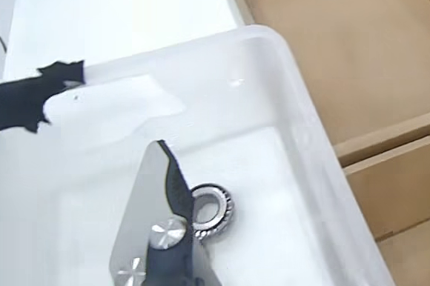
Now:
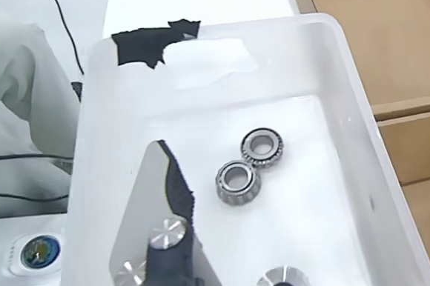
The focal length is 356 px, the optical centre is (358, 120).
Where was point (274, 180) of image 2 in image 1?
[227, 251]
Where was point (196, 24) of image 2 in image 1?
[77, 66]
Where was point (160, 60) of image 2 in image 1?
[42, 120]
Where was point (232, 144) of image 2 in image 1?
hidden
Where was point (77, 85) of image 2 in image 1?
hidden
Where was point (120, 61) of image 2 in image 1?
out of view
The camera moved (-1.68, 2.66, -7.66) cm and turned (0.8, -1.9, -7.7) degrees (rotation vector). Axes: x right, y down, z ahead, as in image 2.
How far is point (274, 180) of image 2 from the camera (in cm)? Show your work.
Match in image 1: (227, 251)
Lens distortion: small
With the camera's turn undone = (227, 251) rotated by (-0.8, 1.9, 7.7) degrees = (223, 237)
Disparity in y = 237 - 180 = 57 px
Pixels from centre = 237 - 120 = 117 px
Depth = (focal length * move down - pixels from centre * move ahead) / disparity = (356 * 2.66 - 117 * (-7.66)) / 57 = (946.96 - (-896.22)) / 57 = 1843.18 / 57 = 32.3 cm
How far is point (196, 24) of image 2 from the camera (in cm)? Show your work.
Match in image 1: (77, 66)
Lens distortion: too large to triangulate
Depth by eye: about 27.9 cm
